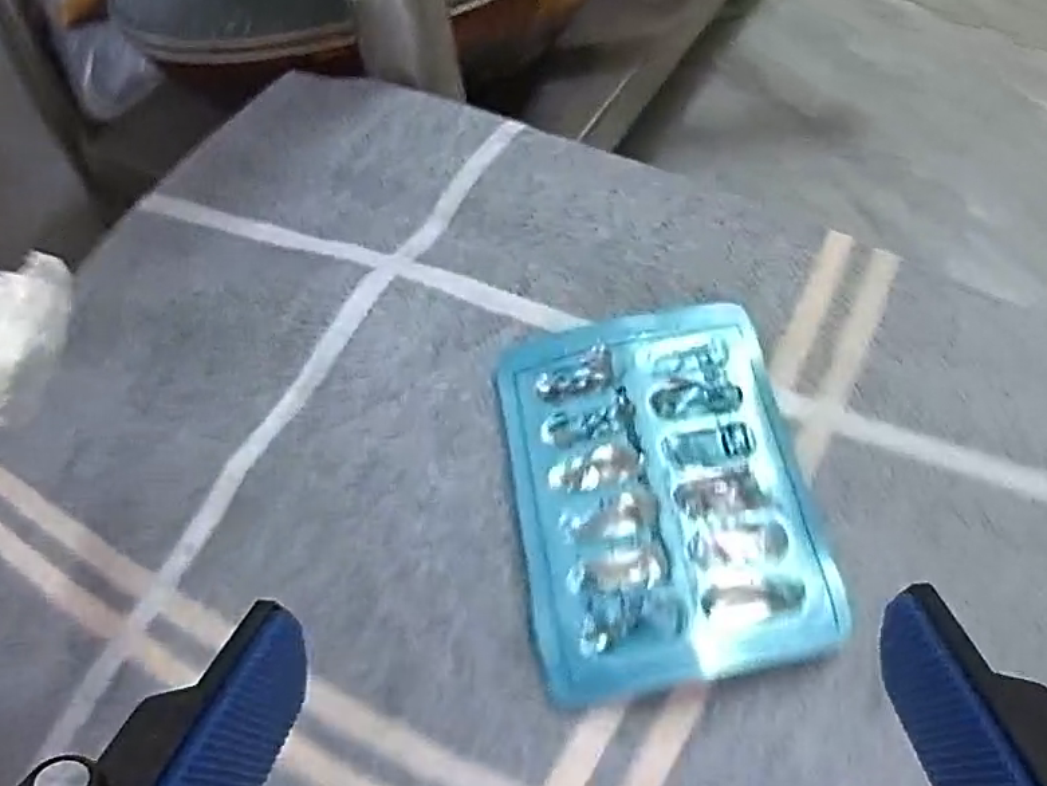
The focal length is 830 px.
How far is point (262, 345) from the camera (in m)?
0.230
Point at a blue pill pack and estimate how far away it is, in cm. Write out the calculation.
Location: (673, 551)
Edges: (520, 527), (796, 472)
Size in the image = sqrt((796 - 520)^2 + (527 - 472)^2) = 281 px
True size: about 6.7 cm
Depth = focal length * true size / size in the image = 830 * 6.7 / 281 = 19.8 cm
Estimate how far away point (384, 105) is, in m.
0.281
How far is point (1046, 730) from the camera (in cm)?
7.5
